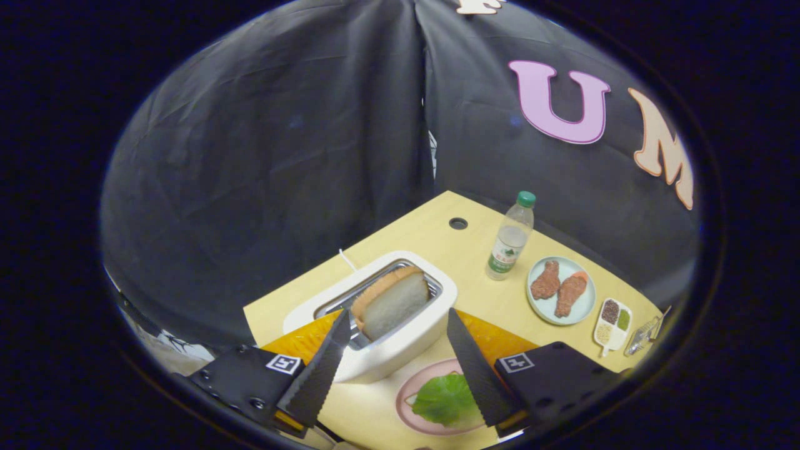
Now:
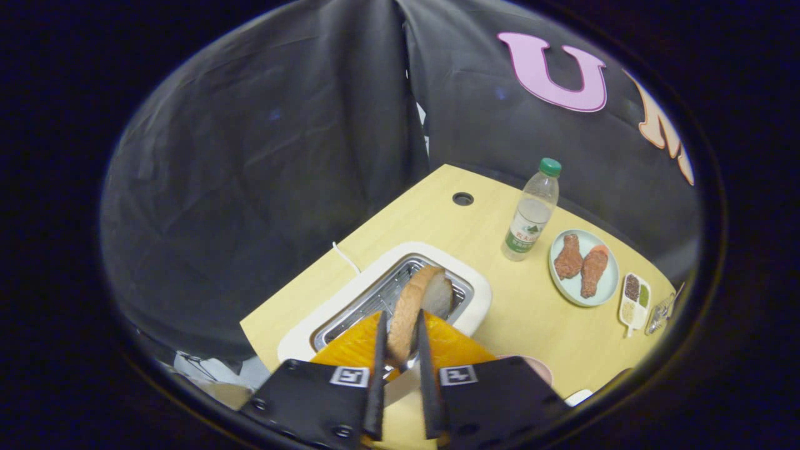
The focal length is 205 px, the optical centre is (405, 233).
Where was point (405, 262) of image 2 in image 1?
[395, 265]
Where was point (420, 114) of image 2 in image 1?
[431, 141]
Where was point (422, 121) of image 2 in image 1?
[432, 148]
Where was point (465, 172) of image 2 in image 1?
[464, 200]
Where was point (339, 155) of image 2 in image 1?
[354, 173]
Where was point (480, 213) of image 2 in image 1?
[471, 237]
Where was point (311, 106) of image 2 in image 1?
[335, 126]
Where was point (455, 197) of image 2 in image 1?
[451, 222]
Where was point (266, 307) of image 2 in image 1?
[271, 296]
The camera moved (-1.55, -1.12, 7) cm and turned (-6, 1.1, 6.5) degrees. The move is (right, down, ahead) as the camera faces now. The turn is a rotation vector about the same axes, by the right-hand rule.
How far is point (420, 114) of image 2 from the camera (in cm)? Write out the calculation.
In image 1: (431, 141)
Lens distortion: too large to triangulate
Depth ≈ 61.7 cm
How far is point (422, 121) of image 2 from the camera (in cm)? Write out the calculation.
In image 1: (432, 148)
Lens distortion: too large to triangulate
Depth ≈ 62.9 cm
